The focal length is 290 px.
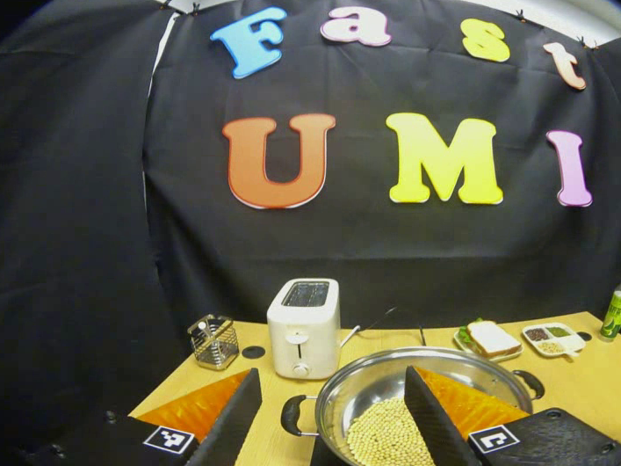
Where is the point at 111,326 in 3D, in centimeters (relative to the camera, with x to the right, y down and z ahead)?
(-53.8, 26.2, 56.4)

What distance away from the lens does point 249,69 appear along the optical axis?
2.383ft

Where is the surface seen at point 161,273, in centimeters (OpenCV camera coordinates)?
(-44.9, 12.9, 74.7)

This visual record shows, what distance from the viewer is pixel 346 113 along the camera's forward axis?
717mm

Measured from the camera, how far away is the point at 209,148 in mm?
749

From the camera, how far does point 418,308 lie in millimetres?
737

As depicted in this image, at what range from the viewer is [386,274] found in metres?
0.740

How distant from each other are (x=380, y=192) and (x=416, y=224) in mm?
139

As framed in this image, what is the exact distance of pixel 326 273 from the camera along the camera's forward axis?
2.485 ft

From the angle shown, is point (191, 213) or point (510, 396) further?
point (191, 213)

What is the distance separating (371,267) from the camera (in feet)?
2.440

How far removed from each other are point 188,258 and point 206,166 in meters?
0.307

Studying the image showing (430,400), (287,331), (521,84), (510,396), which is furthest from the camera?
(521,84)

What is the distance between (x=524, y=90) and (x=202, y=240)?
1180 millimetres

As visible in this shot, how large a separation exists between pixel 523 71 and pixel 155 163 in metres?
1.286

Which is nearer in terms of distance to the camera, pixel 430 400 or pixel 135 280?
pixel 430 400

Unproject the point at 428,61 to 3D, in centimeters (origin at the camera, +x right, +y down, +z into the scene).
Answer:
(34.5, -62.2, 67.0)

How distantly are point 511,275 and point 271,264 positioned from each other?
71.4 centimetres

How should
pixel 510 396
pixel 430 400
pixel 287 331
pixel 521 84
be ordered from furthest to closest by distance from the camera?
pixel 521 84 → pixel 287 331 → pixel 510 396 → pixel 430 400

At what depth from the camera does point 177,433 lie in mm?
63

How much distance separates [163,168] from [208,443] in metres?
0.869

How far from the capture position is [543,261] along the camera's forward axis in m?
0.649
